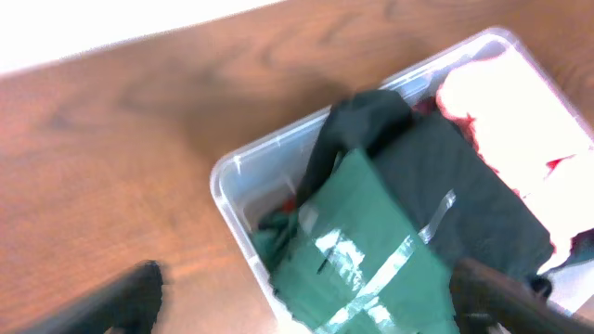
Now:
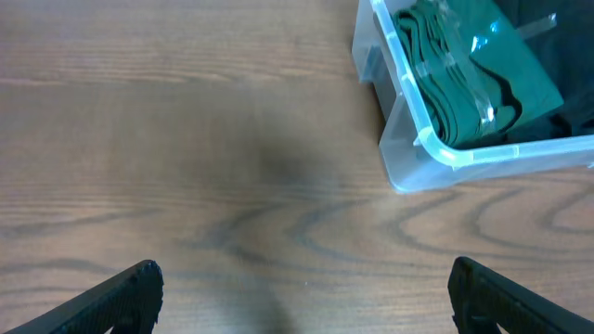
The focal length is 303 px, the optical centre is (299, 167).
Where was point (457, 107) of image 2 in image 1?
out of view
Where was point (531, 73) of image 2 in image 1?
[439, 306]
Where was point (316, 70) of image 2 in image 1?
[211, 258]
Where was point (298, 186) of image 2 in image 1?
out of view
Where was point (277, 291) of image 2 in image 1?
out of view
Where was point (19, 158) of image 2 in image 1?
out of view
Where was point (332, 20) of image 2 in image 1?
[209, 174]
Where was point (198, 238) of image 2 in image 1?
out of view
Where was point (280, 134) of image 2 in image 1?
out of view
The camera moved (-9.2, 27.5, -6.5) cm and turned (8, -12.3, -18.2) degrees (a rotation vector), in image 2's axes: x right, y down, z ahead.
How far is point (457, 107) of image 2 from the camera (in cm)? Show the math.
Same point in image 1: out of view, so can't triangulate
Estimated depth ≈ 27.7 cm
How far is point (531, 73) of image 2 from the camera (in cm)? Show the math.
Same point in image 1: (439, 306)
Lens distortion: small
Corrected for the turn = (439, 306) rotated by (-8, 12.3, 18.2) degrees = (473, 441)
Parallax in y = 441 − 73 = 368 px
Pixels from centre = 441 − 167 = 274 px
Depth = (focal length × move down − pixels from centre × move ahead) / parallax = (303 × 27.5 − 274 × (-6.5)) / 368 = (8332.5 − (-1781)) / 368 = 10113.5 / 368 = 27.5 cm
